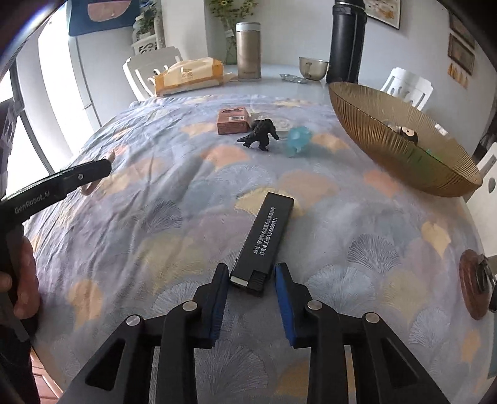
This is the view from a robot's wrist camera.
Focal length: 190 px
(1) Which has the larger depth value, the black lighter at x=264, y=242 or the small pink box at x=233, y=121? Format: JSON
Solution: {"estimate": "small pink box"}
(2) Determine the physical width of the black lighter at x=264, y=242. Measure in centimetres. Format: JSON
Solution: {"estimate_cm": 2.3}
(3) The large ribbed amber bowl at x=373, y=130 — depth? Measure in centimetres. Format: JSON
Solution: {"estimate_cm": 13.9}
